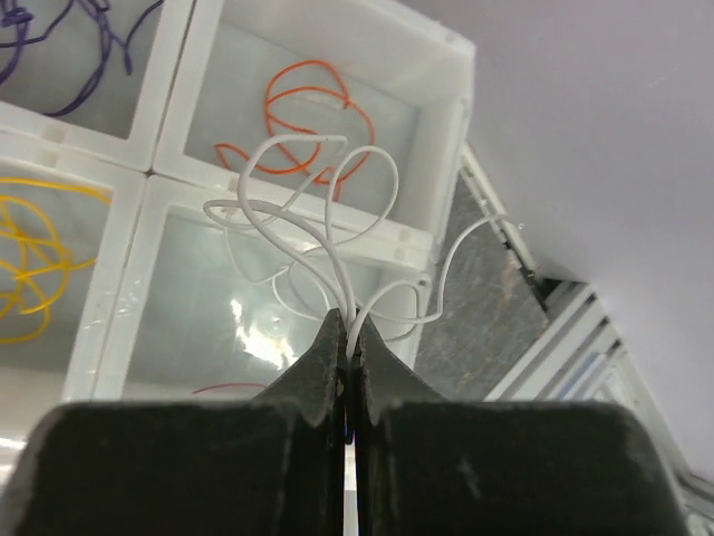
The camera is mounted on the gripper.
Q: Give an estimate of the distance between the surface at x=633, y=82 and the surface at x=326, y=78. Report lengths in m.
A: 0.184
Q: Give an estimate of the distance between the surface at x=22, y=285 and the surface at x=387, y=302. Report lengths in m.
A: 0.208
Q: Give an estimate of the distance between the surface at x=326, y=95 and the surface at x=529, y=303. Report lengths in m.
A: 0.238
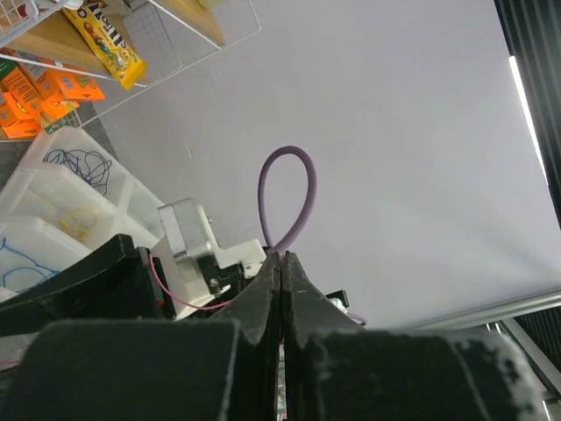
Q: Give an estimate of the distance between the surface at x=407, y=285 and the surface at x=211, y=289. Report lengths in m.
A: 0.762
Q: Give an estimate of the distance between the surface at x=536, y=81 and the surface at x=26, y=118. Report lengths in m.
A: 1.065
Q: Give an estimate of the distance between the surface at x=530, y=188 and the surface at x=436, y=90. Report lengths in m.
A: 0.314
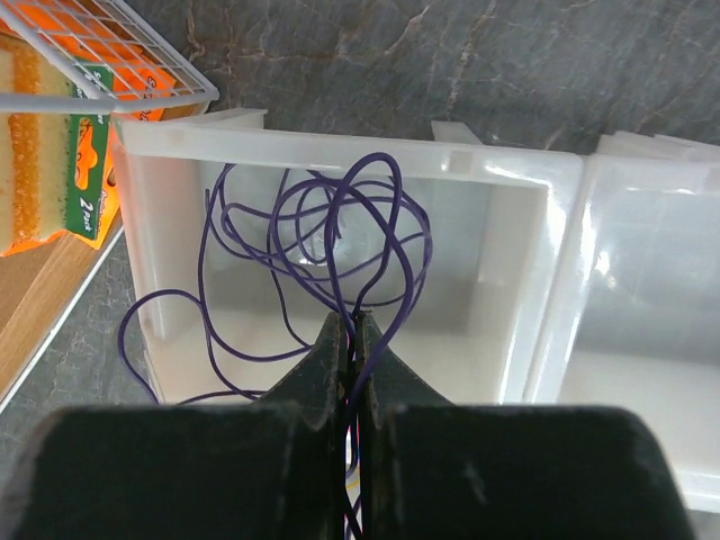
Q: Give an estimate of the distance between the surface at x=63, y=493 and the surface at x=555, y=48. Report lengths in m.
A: 0.214
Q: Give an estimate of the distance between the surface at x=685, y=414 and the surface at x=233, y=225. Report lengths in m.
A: 0.234
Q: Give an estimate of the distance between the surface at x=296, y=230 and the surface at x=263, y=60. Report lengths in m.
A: 0.080
